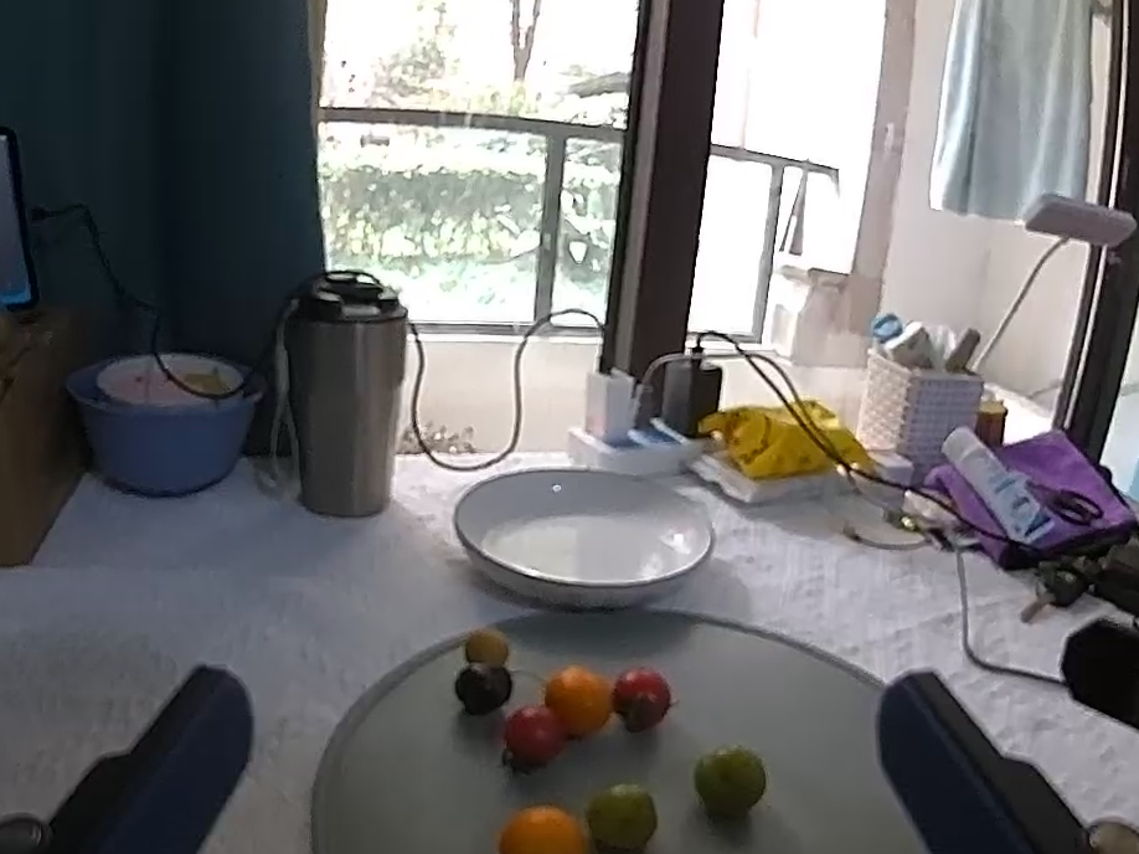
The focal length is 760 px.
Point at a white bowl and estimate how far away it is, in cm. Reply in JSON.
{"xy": [580, 540], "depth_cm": 54.4}
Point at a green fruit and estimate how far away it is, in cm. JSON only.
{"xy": [732, 781], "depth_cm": 30.1}
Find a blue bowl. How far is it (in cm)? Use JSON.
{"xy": [160, 451], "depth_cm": 50.4}
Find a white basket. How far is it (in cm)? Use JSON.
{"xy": [911, 411], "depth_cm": 66.1}
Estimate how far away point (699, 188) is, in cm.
72.5
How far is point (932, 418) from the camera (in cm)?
66.4
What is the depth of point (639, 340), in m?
0.764
